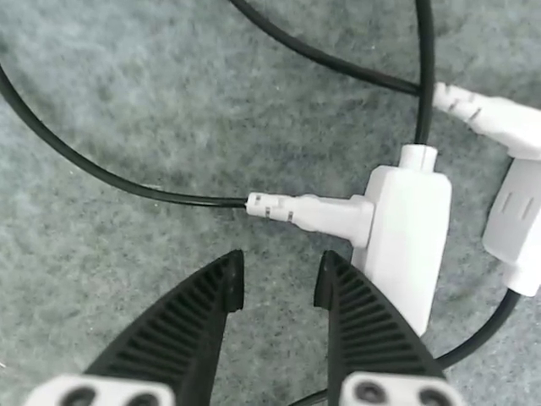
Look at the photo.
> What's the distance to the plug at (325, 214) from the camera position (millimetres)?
I'd say 119mm.
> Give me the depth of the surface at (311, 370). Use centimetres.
Roughly 15.0cm.
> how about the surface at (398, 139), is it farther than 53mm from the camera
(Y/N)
Y
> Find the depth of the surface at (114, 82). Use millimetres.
That's 128mm.
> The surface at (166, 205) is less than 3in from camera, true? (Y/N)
N
